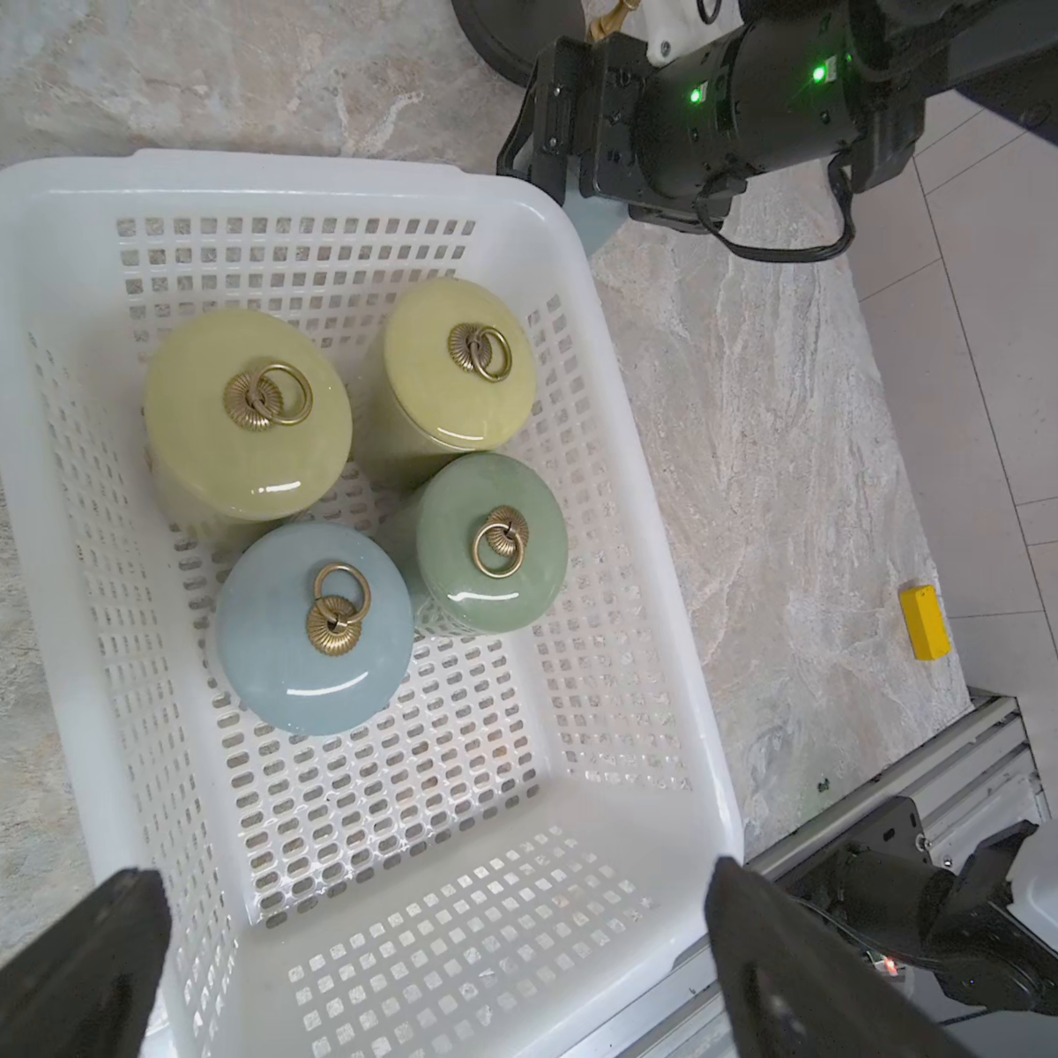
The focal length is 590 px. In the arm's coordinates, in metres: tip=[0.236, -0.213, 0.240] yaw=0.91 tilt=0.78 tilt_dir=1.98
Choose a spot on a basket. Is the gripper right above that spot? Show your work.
Basket: pixel (437, 883)
Going straight down, the gripper lands at: (252, 741)
Error right in the image ≈ 0.093 m
Error up in the image ≈ -0.069 m
Image right, in the arm's axes = (cos(yaw), sin(yaw)) = (cos(0.91), sin(0.91)) = (0.614, 0.790)
Image up, in the arm's axes = (-sin(yaw), cos(yaw)) = (-0.790, 0.614)
Move = error right × image right + error up × image up = 0.093 × (0.614, 0.790) + (-0.069) × (-0.790, 0.614) = (0.112, 0.031) m
New position = tip + move = (0.236, -0.213) + (0.112, 0.031) = (0.348, -0.182) m
Distance to move = √(0.112² + 0.031²) = 0.116 m
Lined up (within 0.02 m)? 0.116 ≥ 0.02, so no
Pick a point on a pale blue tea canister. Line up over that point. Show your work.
Pale blue tea canister: pixel (314, 604)
Going straight down, the gripper lands at: (252, 741)
Error right in the image ≈ 0.007 m
Error up in the image ≈ 0.055 m
Image right, in the arm's axes = (cos(yaw), sin(yaw)) = (cos(0.91), sin(0.91)) = (0.614, 0.790)
Image up, in the arm's axes = (-sin(yaw), cos(yaw)) = (-0.790, 0.614)
Move = error right × image right + error up × image up = 0.007 × (0.614, 0.790) + 0.055 × (-0.790, 0.614) = (-0.039, 0.039) m
New position = tip + move = (0.236, -0.213) + (-0.039, 0.039) = (0.197, -0.174) m
Distance to move = √((-0.039)² + 0.039²) = 0.055 m
Lined up to begin with (within 0.02 m)? 0.055 ≥ 0.02, so no
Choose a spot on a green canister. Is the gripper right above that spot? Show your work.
Green canister: pixel (478, 538)
Going straight down, the gripper lands at: (252, 741)
Error right in the image ≈ 0.078 m
Error up in the image ≈ 0.085 m
Image right, in the arm's axes = (cos(yaw), sin(yaw)) = (cos(0.91), sin(0.91)) = (0.614, 0.790)
Image up, in the arm's axes = (-sin(yaw), cos(yaw)) = (-0.790, 0.614)
Move = error right × image right + error up × image up = 0.078 × (0.614, 0.790) + 0.085 × (-0.790, 0.614) = (-0.019, 0.114) m
New position = tip + move = (0.236, -0.213) + (-0.019, 0.114) = (0.217, -0.099) m
Distance to move = √((-0.019)² + 0.114²) = 0.116 m
Lined up (within 0.02 m)? 0.116 ≥ 0.02, so no
